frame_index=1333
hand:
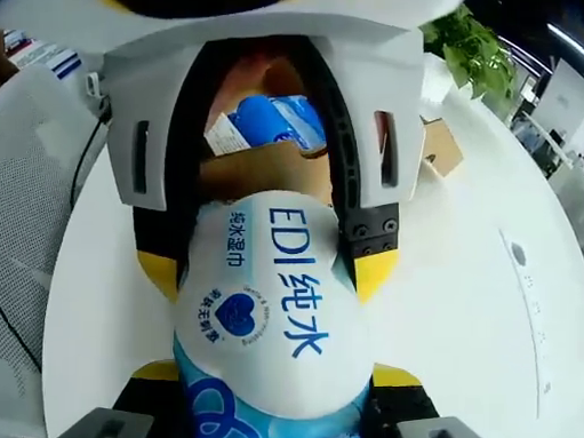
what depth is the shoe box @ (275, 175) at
Estimated at 152 mm.

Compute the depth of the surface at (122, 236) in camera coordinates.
About 186 mm from the camera.

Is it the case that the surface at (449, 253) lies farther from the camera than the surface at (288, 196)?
yep

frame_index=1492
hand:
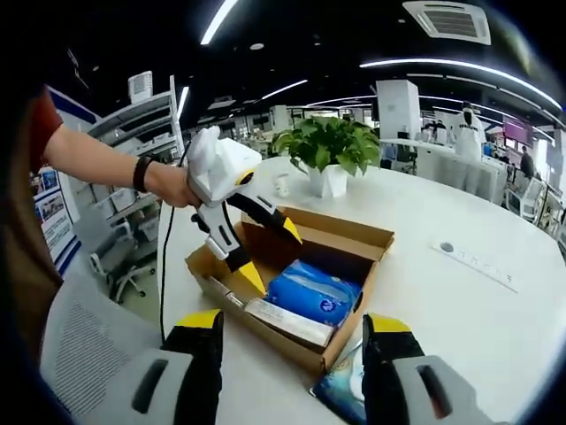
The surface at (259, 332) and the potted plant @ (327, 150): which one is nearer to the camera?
That would be the surface at (259, 332).

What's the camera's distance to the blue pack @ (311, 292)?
Approximately 241 mm.

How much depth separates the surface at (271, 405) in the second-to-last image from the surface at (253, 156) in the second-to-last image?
It's 79 mm farther away.

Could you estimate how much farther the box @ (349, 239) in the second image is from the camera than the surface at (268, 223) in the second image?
It's 141 mm farther away.

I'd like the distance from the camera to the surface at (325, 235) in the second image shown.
I'd estimate 438 mm.

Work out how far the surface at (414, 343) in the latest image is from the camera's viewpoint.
It's roughly 59 mm from the lens.

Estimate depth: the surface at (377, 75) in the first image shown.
Somewhere near 58 mm.

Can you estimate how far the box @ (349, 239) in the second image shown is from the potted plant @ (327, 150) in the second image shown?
Roughly 310 mm in a straight line.

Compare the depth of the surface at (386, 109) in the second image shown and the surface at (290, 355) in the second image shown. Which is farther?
I think the surface at (386, 109) in the second image shown.

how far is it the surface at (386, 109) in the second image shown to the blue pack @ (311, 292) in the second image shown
roughly 5809 mm

